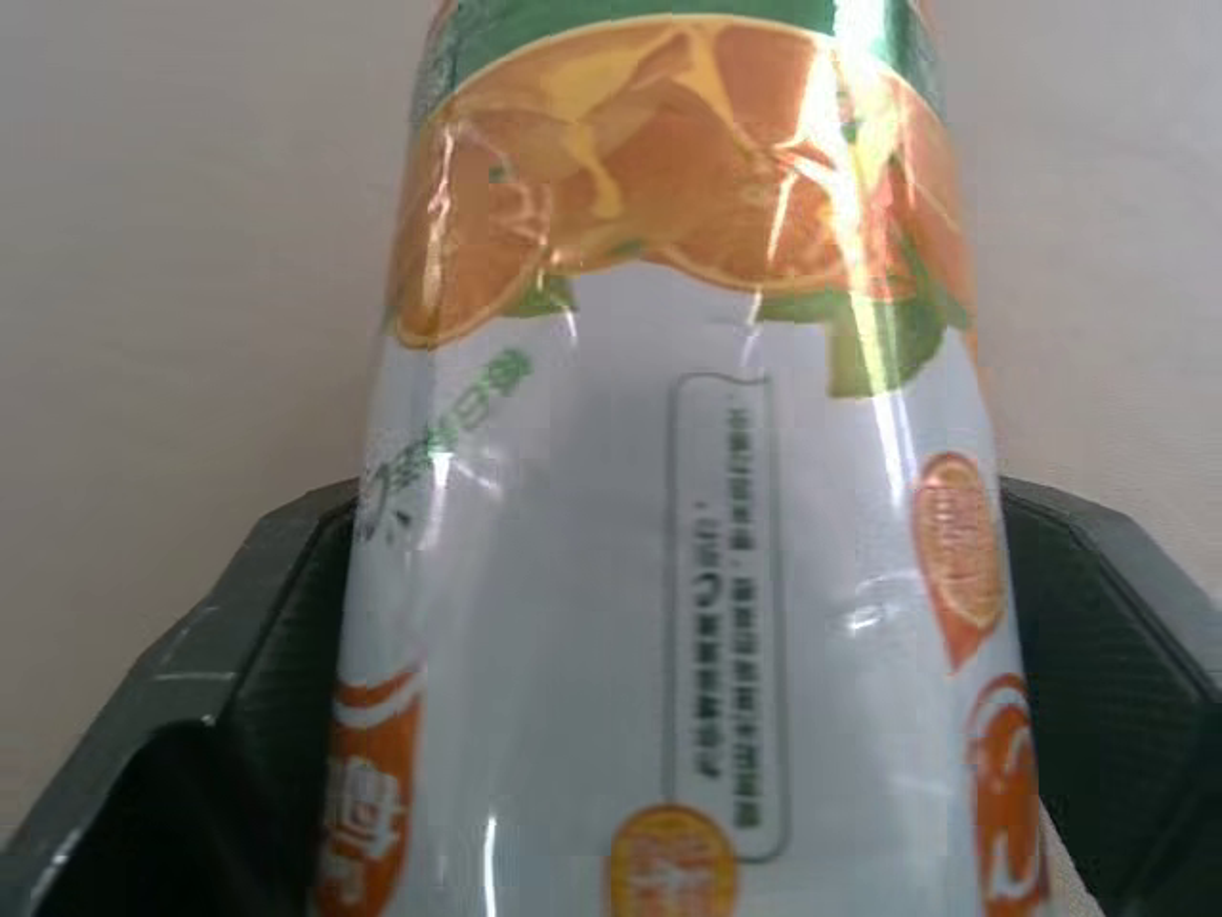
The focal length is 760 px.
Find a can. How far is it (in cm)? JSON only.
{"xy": [680, 650], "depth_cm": 5.7}
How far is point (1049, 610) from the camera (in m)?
0.071
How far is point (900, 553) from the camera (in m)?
0.060
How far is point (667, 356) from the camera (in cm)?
6.1
